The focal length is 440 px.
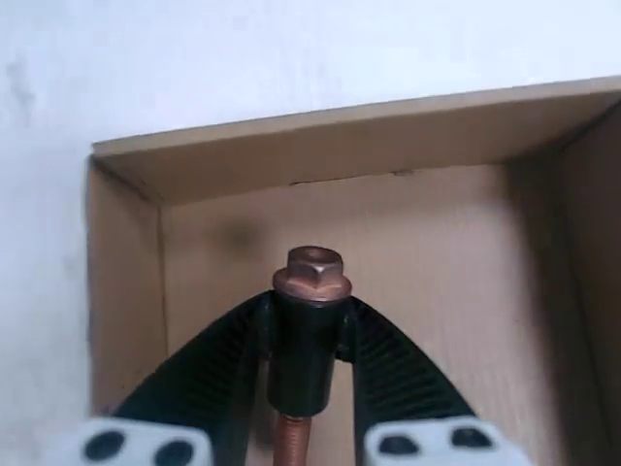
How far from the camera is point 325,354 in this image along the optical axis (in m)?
0.12

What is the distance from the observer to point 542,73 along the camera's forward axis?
0.574 feet

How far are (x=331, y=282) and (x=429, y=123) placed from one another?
55 mm

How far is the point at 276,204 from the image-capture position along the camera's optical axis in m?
0.17

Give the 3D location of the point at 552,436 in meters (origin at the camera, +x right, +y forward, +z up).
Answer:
(0.080, 0.150, -0.070)

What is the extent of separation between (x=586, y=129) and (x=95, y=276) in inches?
6.25

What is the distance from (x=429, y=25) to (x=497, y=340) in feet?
0.41

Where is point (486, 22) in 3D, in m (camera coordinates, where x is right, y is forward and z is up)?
(0.068, 0.179, 0.086)

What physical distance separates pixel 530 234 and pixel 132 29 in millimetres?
177

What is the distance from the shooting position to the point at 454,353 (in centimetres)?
15.6

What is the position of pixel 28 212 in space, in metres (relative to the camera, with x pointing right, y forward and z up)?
(-0.112, 0.169, 0.008)

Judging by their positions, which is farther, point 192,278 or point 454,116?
point 192,278

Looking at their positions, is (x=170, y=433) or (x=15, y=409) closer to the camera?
(x=170, y=433)

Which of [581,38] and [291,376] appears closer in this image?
[291,376]

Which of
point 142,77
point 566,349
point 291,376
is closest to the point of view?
point 291,376

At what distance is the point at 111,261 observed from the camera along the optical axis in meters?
0.13

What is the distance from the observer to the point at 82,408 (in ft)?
0.52

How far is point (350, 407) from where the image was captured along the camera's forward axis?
154 millimetres

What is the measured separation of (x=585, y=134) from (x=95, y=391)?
0.550 ft

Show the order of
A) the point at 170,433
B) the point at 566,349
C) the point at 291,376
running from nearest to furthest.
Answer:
the point at 170,433
the point at 291,376
the point at 566,349

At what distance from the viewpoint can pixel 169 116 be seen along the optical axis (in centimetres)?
17.4

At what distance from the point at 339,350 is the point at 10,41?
18.5 centimetres

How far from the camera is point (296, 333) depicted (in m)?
0.12
